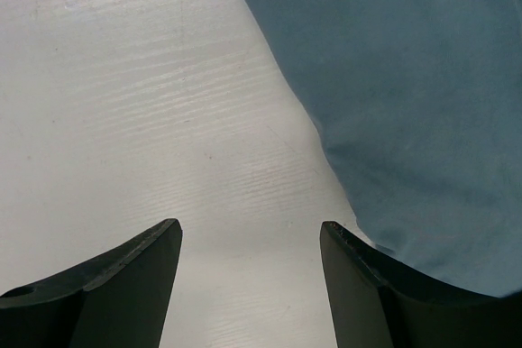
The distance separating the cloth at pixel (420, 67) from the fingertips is five inches.
